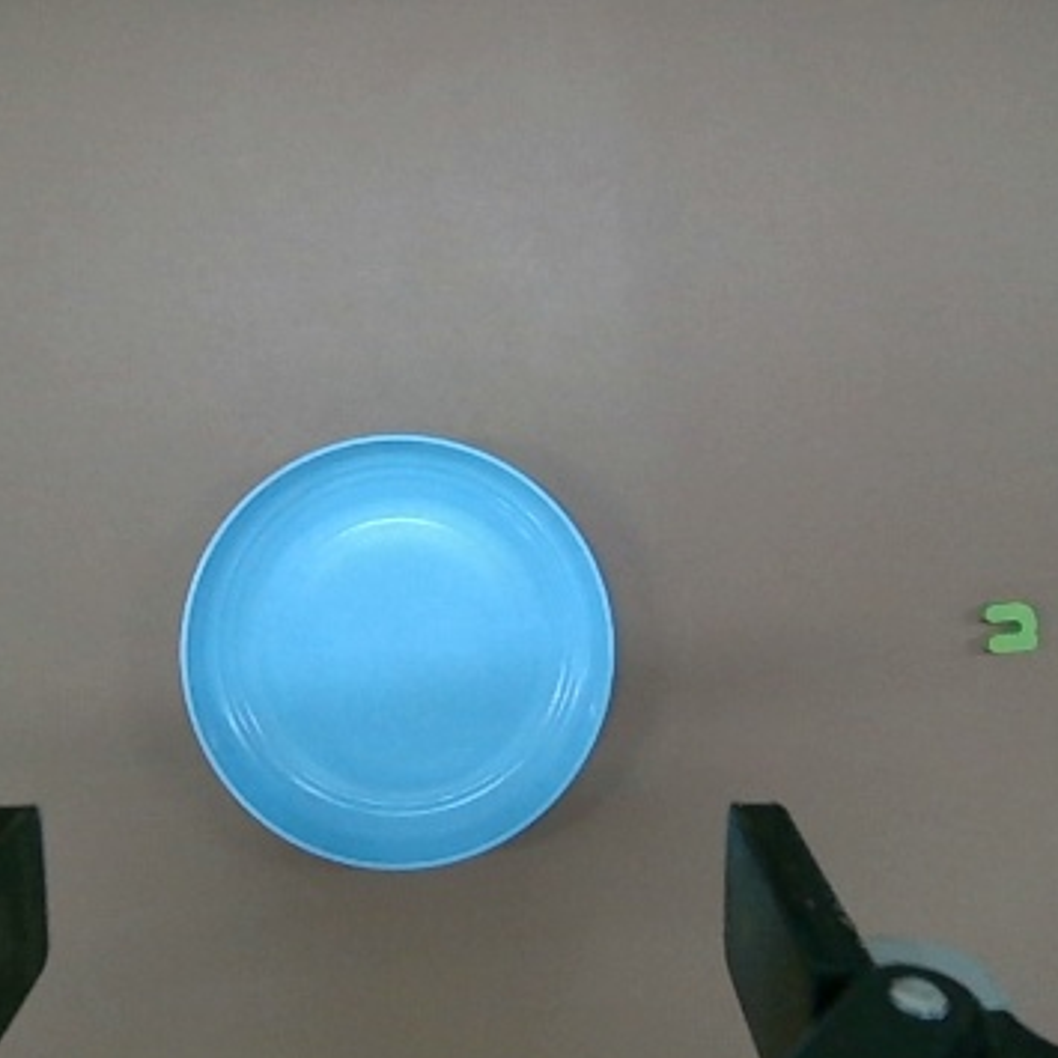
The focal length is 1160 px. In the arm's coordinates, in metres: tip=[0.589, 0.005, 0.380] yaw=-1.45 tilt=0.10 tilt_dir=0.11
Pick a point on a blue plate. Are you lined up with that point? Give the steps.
Blue plate: at (400, 654)
Spot straight below the gripper: (443, 535)
Offset right in the picture: about -0.021 m
Offset up in the picture: about -0.056 m
Picture right, in the arm's axes = (cos(yaw), sin(yaw)) = (cos(-1.45), sin(-1.45)) = (0.121, -0.993)
Picture up, in the arm's axes = (-sin(yaw), cos(yaw)) = (0.993, 0.121)
Move = offset right * picture right + offset up * picture up = -0.021 * (0.121, -0.993) + (-0.056) * (0.993, 0.121) = (-0.058, 0.014) m
Goal = tip + move = (0.589, 0.005) + (-0.058, 0.014) = (0.531, 0.019) m
Length of the move = sqrt((-0.058)^2 + 0.014^2) = 0.060 m
Lined up (within 0.02 m)? 0.060 >= 0.02, so no
